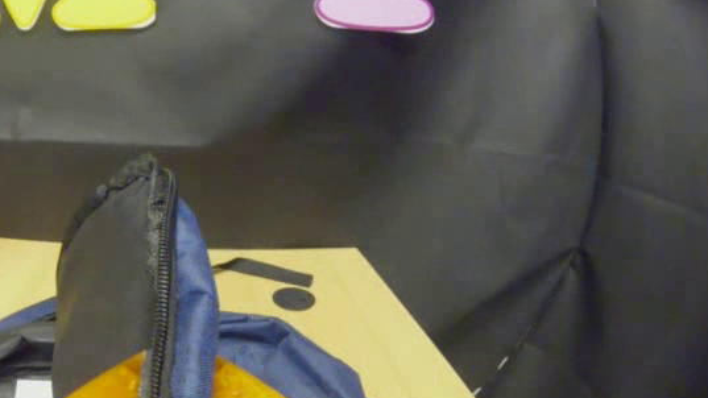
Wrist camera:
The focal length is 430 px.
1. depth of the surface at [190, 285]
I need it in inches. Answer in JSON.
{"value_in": 5.4}
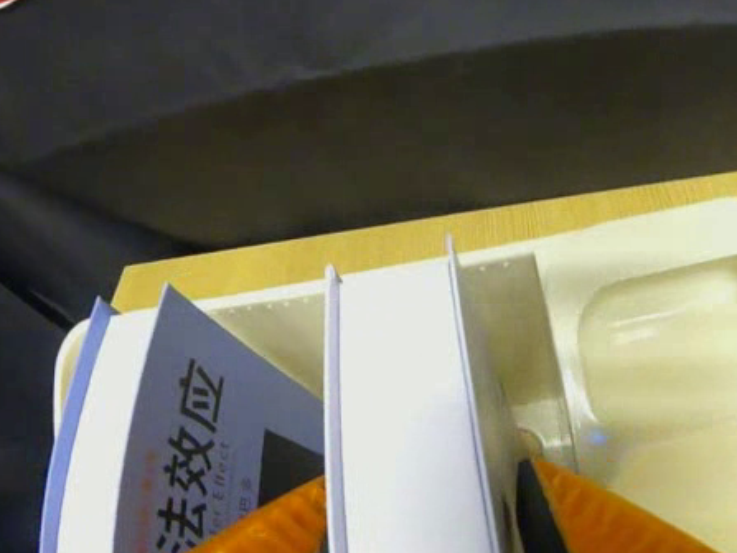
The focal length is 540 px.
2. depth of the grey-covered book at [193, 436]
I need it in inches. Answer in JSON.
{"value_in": 5.5}
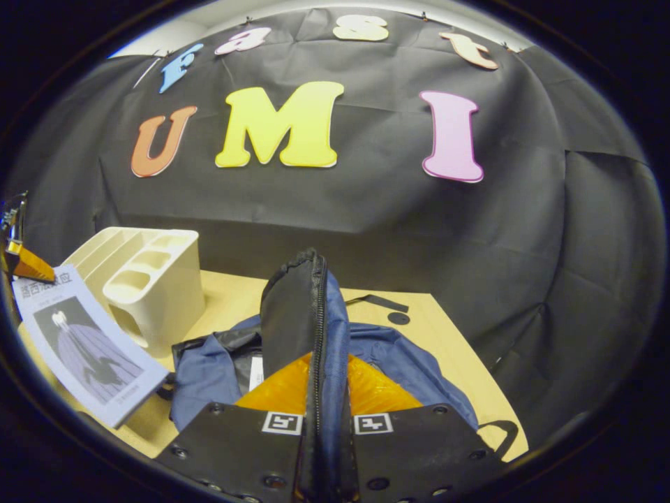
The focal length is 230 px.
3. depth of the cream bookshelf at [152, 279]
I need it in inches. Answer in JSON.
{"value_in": 10.1}
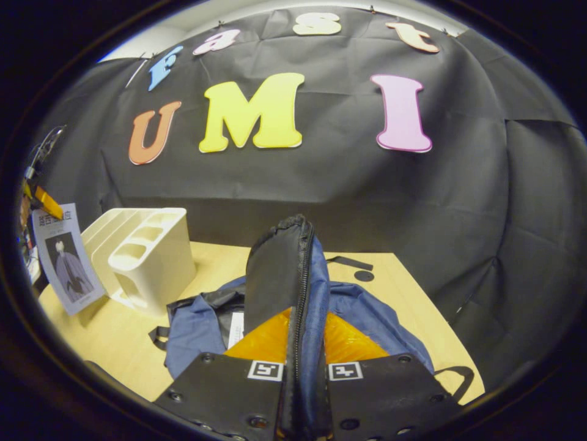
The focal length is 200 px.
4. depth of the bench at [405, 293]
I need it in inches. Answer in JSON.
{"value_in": 16.0}
